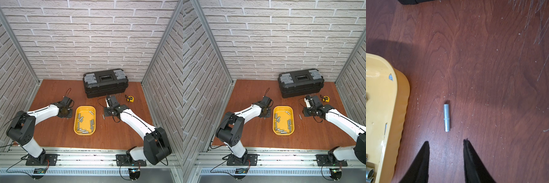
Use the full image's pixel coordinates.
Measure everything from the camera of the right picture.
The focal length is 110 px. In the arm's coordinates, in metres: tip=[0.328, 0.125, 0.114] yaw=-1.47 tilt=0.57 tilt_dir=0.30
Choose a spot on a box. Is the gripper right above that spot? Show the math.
Box: pixel (400, 101)
Spot straight below the gripper: (456, 122)
Error right in the picture ≈ -0.089 m
Error up in the picture ≈ 0.037 m
Picture right, in the arm's axes = (cos(yaw), sin(yaw)) = (cos(-1.47), sin(-1.47)) = (0.101, -0.995)
Picture up, in the arm's axes = (-sin(yaw), cos(yaw)) = (0.995, 0.101)
Move = error right × picture right + error up × picture up = -0.089 × (0.101, -0.995) + 0.037 × (0.995, 0.101) = (0.028, 0.092) m
New position = tip + move = (0.328, 0.125) + (0.028, 0.092) = (0.356, 0.217) m
Length of the move = √(0.028² + 0.092²) = 0.096 m
Lined up (within 0.02 m)? 0.096 ≥ 0.02, so no
